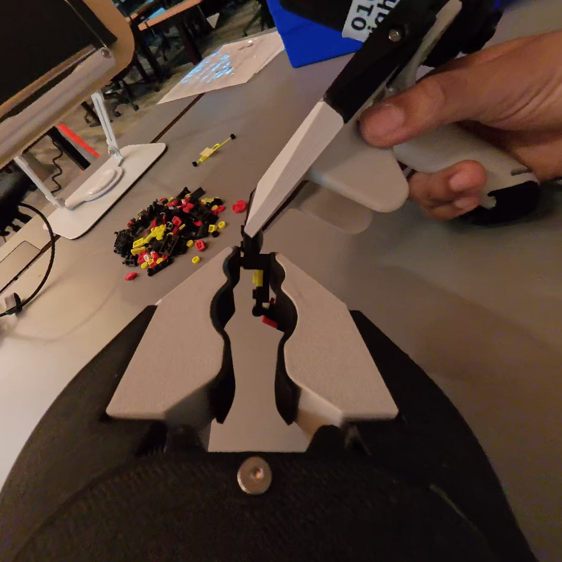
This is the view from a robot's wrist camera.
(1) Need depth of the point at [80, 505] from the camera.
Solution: around 4.4 centimetres
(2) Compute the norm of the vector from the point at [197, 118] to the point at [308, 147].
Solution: around 47.6 centimetres
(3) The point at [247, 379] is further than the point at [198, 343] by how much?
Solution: around 11.0 centimetres
